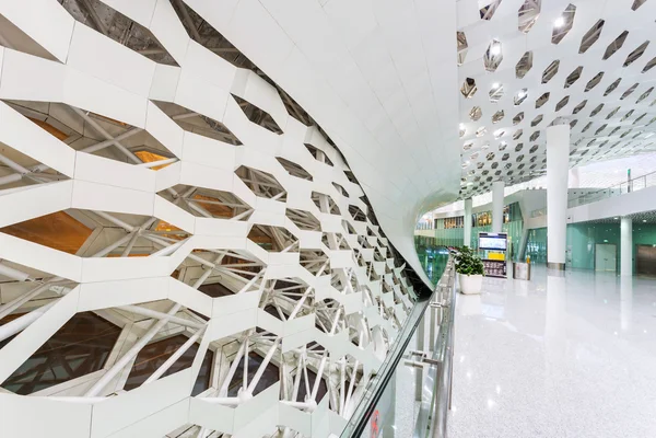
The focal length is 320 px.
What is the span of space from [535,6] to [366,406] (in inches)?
421

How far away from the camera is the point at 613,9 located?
9391 millimetres

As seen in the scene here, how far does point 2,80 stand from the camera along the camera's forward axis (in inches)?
85.1

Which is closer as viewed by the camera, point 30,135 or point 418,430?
point 418,430

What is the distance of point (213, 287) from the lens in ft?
25.9

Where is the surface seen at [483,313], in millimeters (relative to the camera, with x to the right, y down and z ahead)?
(3432, 2083, 7086)

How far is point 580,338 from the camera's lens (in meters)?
5.34

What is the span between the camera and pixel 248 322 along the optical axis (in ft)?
13.4

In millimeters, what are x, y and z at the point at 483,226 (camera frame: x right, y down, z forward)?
(20900, 953, 43156)

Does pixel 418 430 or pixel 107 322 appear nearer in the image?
pixel 418 430

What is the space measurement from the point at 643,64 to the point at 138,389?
64.7 feet

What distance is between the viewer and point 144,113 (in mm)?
3053

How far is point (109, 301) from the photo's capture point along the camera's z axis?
9.07ft

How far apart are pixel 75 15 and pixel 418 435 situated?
20.2 ft

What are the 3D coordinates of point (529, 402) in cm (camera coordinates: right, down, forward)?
(202, 184, 323)

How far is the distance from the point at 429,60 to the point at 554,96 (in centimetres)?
1104

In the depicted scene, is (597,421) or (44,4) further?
(597,421)

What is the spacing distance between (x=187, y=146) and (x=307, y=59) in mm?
2226

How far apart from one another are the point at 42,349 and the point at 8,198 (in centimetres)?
359

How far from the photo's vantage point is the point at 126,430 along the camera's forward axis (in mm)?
2797

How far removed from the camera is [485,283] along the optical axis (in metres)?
12.8

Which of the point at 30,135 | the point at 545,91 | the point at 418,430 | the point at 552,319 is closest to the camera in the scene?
the point at 418,430

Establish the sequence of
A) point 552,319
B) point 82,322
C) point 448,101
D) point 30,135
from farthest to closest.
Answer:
1. point 448,101
2. point 552,319
3. point 82,322
4. point 30,135
